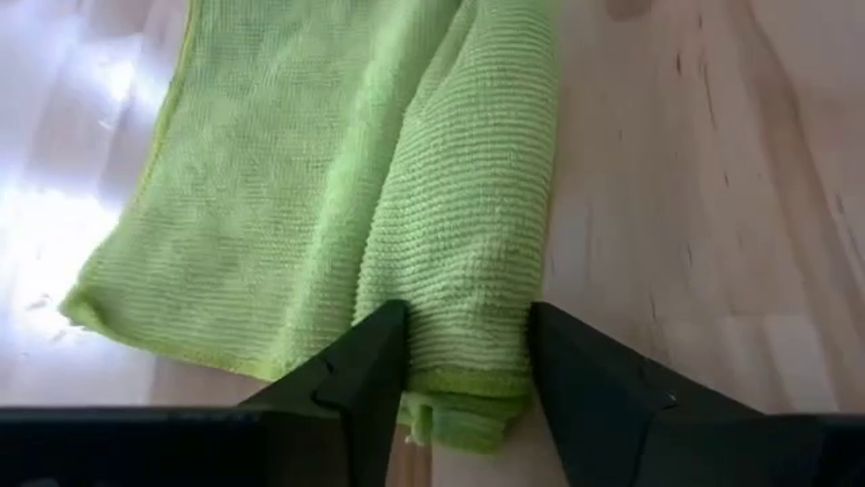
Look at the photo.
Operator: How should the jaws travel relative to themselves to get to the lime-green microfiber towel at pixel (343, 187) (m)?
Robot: 0.036 to the left, then 0.029 up, then 0.026 forward
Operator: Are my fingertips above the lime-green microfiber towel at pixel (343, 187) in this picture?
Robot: no
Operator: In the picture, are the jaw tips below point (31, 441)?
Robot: no
